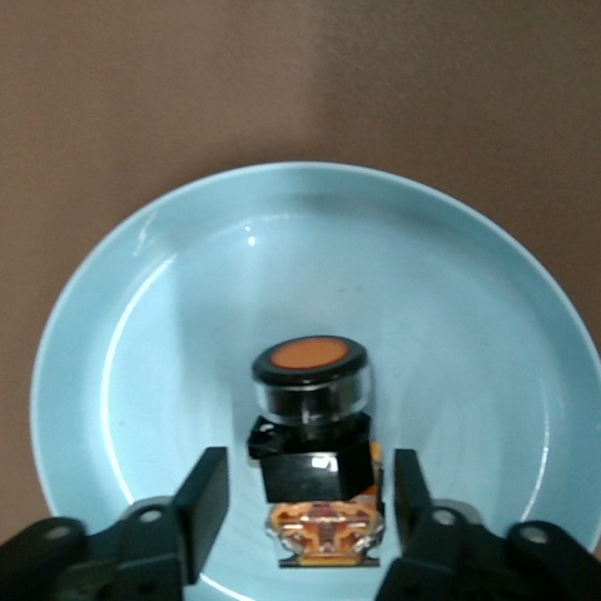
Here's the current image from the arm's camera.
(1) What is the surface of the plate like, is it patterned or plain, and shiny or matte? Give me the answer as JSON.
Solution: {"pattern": "plain", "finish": "shiny"}
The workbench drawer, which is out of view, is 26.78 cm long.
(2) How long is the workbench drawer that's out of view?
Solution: The workbench drawer is 26.78 cm long.
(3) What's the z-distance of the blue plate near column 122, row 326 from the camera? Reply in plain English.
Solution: Around 0.161 metres.
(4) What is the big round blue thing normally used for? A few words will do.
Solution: Serving or holding food
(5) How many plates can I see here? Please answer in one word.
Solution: One
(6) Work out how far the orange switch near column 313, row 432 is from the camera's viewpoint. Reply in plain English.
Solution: That's 0.138 metres.
